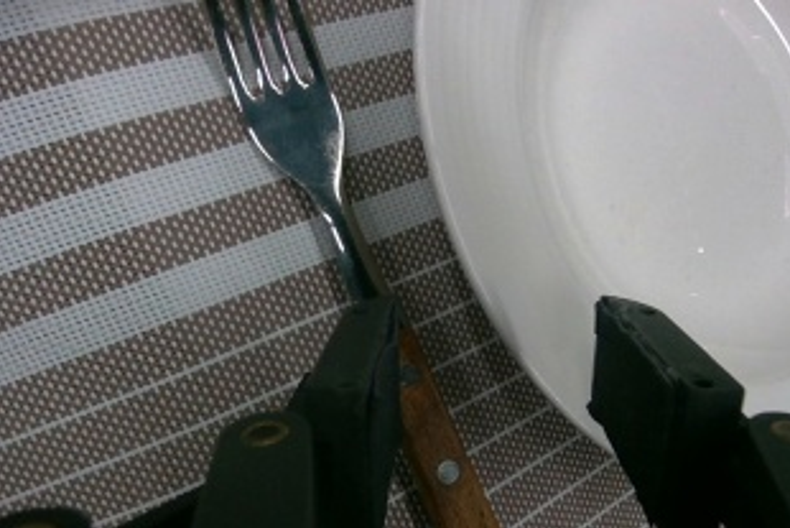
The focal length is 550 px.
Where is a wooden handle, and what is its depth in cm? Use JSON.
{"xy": [447, 480], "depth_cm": 13.9}
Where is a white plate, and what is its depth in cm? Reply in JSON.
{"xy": [709, 159], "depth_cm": 18.1}
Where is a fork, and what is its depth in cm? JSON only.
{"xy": [289, 110], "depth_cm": 13.4}
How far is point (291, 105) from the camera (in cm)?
13.4
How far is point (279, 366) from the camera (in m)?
0.134
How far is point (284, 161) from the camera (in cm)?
13.3
